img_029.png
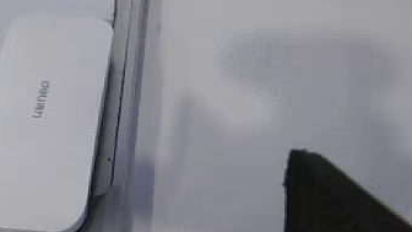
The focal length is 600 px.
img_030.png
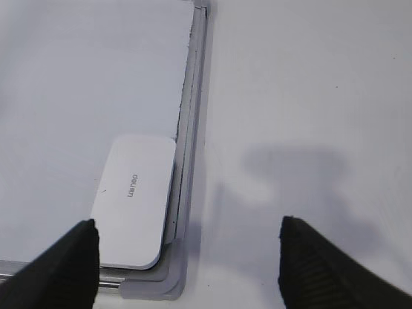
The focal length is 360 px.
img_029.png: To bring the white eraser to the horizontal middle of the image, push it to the right.
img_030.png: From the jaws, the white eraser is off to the left as seen in the photo.
